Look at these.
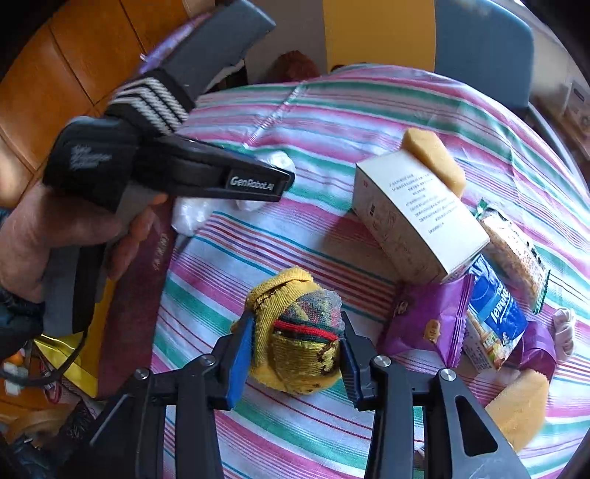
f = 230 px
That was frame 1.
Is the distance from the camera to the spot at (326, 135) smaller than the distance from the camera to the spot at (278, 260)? no
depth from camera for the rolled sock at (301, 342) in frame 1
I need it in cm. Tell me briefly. That's 8.6 cm.
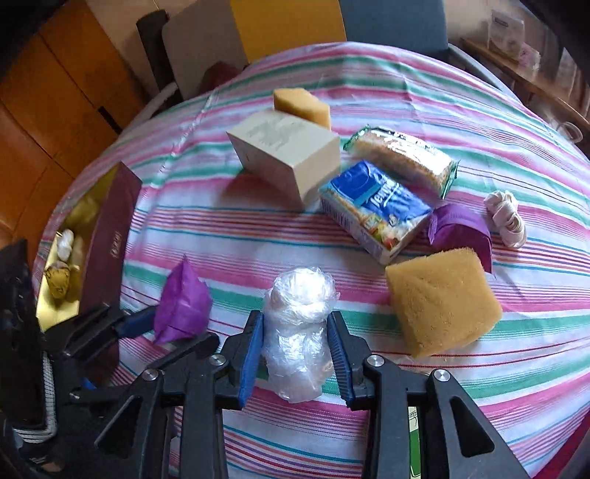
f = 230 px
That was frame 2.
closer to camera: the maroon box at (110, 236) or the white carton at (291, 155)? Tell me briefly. The white carton is nearer.
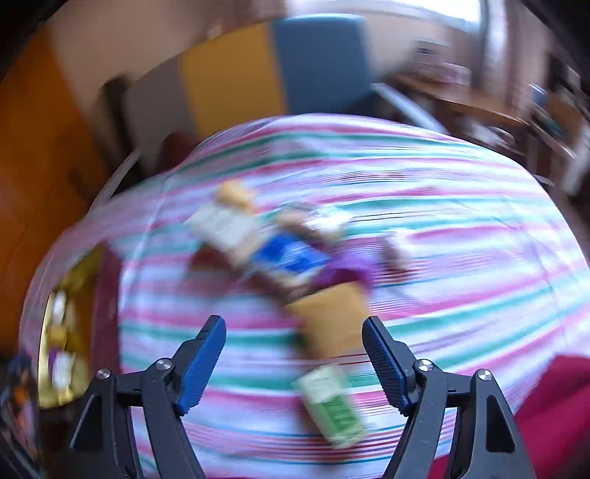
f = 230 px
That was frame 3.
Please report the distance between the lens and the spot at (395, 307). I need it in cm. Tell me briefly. Roughly 21.8 cm.
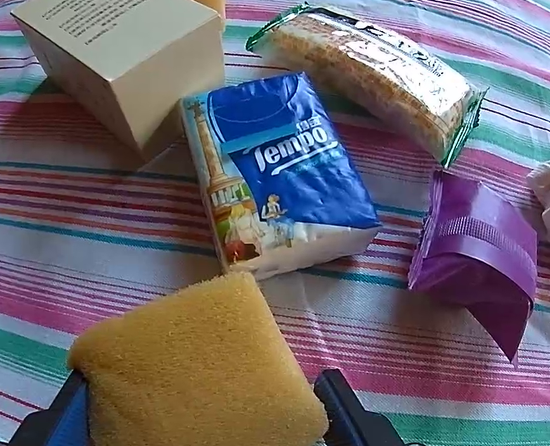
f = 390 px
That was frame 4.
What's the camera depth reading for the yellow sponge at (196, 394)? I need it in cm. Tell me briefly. It's about 9.1 cm away.
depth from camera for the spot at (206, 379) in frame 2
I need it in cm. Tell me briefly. Looks like 6.8 cm.
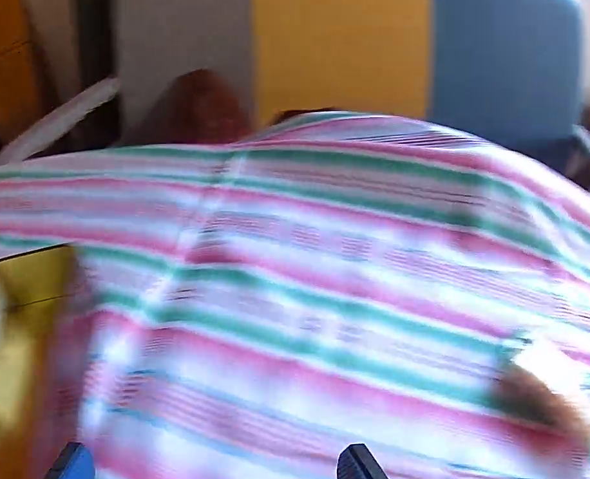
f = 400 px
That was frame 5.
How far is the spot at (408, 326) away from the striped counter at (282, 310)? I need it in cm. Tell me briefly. About 9.2 cm.
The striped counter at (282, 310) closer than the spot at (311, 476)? no
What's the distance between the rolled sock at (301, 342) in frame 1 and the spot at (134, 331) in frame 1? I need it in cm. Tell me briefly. They're about 14.2 cm apart.
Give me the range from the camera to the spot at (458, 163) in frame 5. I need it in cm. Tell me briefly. I'd say 37.6 cm.
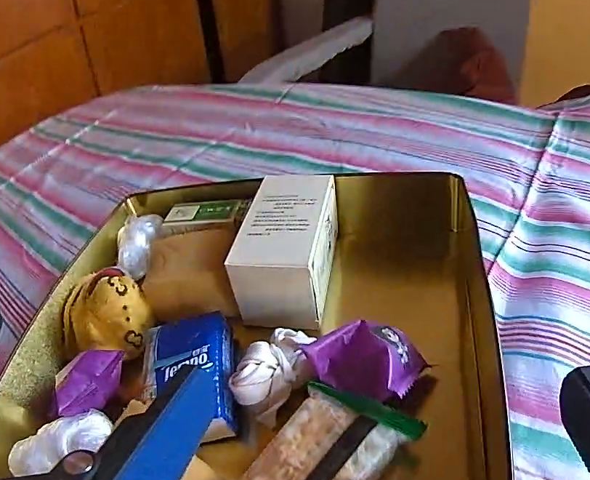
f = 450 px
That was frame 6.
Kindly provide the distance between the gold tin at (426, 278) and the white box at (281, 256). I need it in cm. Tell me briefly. It's about 10.4 cm.
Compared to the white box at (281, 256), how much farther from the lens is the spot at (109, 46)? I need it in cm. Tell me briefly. Approximately 71.5 cm.
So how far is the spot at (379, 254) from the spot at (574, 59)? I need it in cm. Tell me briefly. Best guess: 75.2 cm.
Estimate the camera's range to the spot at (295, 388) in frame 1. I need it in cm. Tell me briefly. It's 9.5 cm away.
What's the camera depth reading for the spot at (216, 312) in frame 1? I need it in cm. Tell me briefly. 16.3 cm or so.
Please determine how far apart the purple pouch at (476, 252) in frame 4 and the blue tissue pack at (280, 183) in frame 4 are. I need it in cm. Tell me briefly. roughly 6.6 cm
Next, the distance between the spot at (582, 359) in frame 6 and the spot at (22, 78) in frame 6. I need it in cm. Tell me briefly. About 105.8 cm.
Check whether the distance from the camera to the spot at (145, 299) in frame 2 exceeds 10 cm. yes
